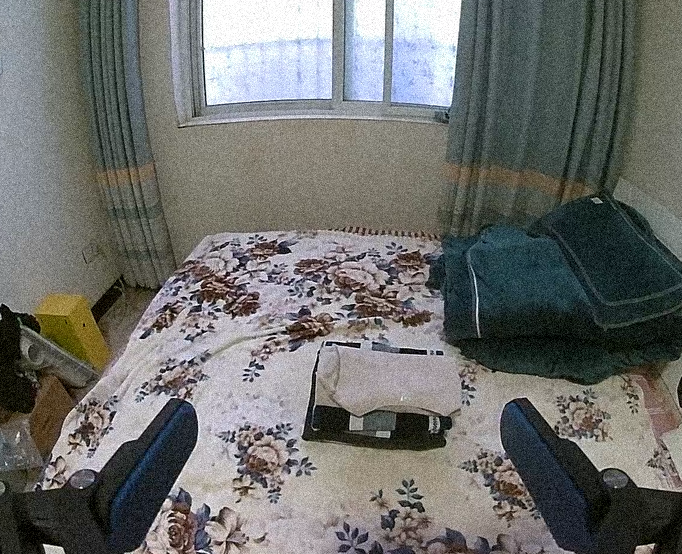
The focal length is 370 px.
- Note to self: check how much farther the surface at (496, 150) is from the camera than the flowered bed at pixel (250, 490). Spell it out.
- seventy-nine centimetres
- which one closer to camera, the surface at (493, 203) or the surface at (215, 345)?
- the surface at (215, 345)
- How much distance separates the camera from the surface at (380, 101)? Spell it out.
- one hundred sixty centimetres
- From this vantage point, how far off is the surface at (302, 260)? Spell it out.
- one hundred thirty-eight centimetres
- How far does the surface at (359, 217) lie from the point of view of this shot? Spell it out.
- one hundred seventy-nine centimetres
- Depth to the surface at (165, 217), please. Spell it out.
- one hundred ninety-one centimetres
